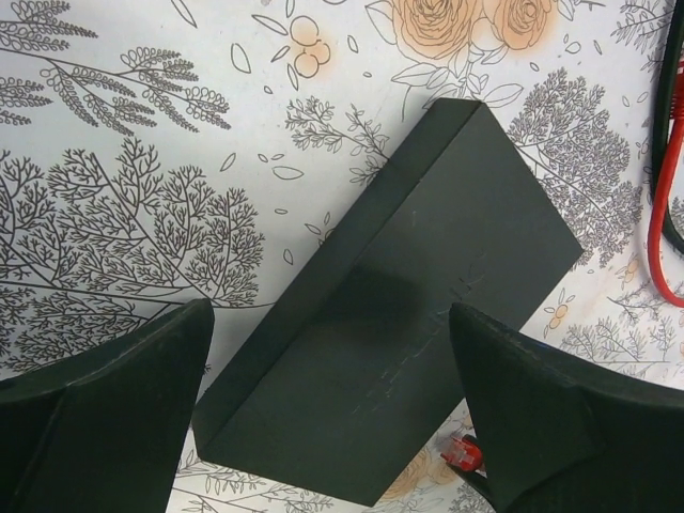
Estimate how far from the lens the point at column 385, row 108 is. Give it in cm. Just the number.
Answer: 15.3
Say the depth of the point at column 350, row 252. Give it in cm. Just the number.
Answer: 14.8
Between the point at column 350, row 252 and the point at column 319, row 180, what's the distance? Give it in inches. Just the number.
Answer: 1.2
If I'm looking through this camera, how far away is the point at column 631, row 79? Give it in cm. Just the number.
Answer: 19.9
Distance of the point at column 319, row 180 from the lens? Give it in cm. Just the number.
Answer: 15.3
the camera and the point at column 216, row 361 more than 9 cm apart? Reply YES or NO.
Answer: YES
